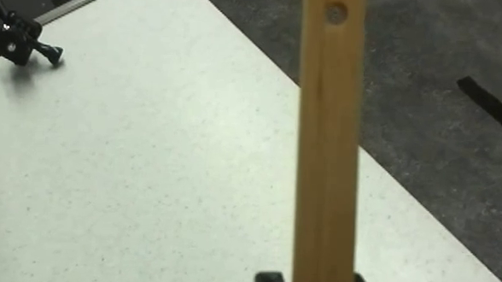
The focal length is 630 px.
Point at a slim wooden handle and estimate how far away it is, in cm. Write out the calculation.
Location: (333, 19)
Edges: (297, 177), (356, 179)
Apparent size = sqrt((356 - 297)^2 + (179 - 177)^2) = 59 px
Physical size ≈ 1.3 cm
Distance from the camera = focal length * physical size / apparent size = 630 * 1.3 / 59 = 13.9 cm
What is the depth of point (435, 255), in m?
0.35
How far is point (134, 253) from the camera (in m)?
0.42
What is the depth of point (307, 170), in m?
0.14
